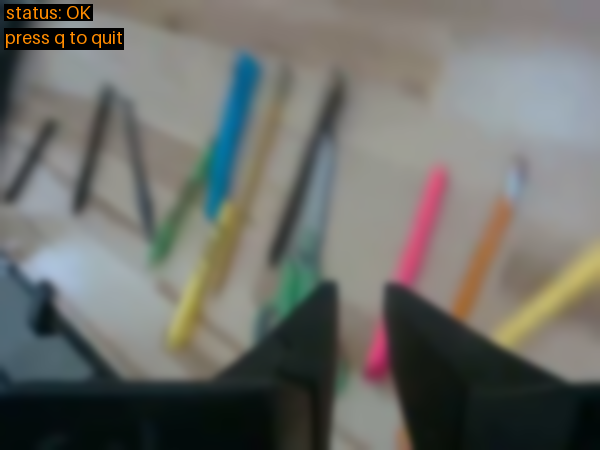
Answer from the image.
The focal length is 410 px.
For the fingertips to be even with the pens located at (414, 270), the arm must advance 5.0 inches.
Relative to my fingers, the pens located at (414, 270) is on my right.
